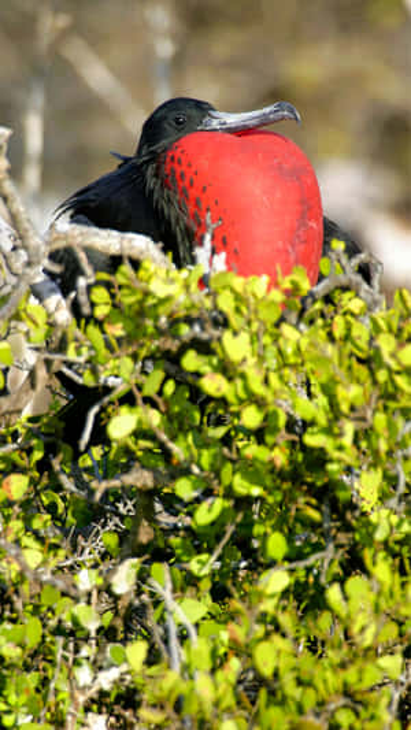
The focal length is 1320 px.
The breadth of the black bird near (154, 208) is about 32 cm.
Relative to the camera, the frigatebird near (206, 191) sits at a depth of 144 cm.
